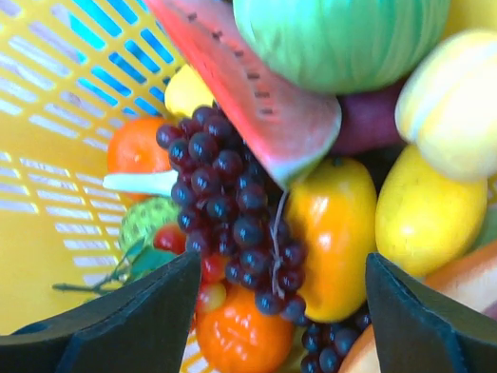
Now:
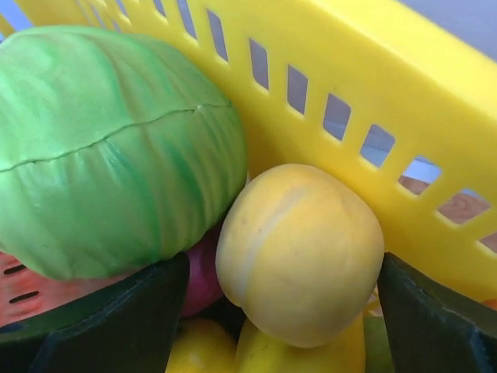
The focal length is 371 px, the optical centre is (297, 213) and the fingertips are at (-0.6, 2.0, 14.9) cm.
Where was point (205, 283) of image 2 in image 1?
[371, 128]
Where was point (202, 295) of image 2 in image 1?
[369, 136]
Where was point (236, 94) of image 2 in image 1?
out of view
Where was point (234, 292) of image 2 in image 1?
[413, 125]
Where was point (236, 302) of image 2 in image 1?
[410, 134]
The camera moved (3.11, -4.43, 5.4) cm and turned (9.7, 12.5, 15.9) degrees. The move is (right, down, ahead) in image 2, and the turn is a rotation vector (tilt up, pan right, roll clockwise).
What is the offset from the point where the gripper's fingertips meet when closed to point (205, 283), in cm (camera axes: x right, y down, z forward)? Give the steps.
In image 1: (371, 128)
Lens distortion: small
Corrected for the turn = (371, 128) rotated by (-9.7, -12.5, -15.9) degrees = (273, 187)
Shift in y = 187 - 283 = -96 px
Pixels from centre = 187 - 213 = -26 px
Depth = (focal length * move down - pixels from centre * move ahead) / shift = (371 * (-4.43) - (-26) * 5.4) / (-96) = (-1643.53 - (-140.4)) / (-96) = -1503.13 / (-96) = 15.7 cm
Right of the camera = (x - centre x) * depth / focal length = (205 - 297) * 15.7 / 371 = -3.9 cm
Down from the camera = (y - centre y) * depth / focal length = (283 - 213) * 15.7 / 371 = 3.0 cm
From the fingertips = (right, down, depth) - fingertips = (-3.9, 3.0, 15.7) - (-0.6, 2.0, 14.9) = (-3.3, 1.0, 0.8) cm
Would the fingertips close on that exact spot? maybe
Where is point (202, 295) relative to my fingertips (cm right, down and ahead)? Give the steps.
In image 1: (369, 136)
Lens distortion: small
Corrected for the turn = (369, 136) rotated by (-9.7, -12.5, -15.9) degrees = (273, 195)
Shift in y = 195 - 295 = -100 px
Pixels from centre = 195 - 213 = -18 px
Depth = (focal length * move down - pixels from centre * move ahead) / shift = (371 * (-4.43) - (-18) * 5.4) / (-100) = (-1643.53 - (-97.2)) / (-100) = -1546.33 / (-100) = 15.5 cm
Right of the camera = (x - centre x) * depth / focal length = (202 - 297) * 15.5 / 371 = -4.0 cm
Down from the camera = (y - centre y) * depth / focal length = (295 - 213) * 15.5 / 371 = 3.4 cm
From the fingertips = (right, down, depth) - fingertips = (-4.0, 3.4, 15.5) - (-0.6, 2.0, 14.9) = (-3.4, 1.4, 0.6) cm
Would the fingertips close on that exact spot? maybe
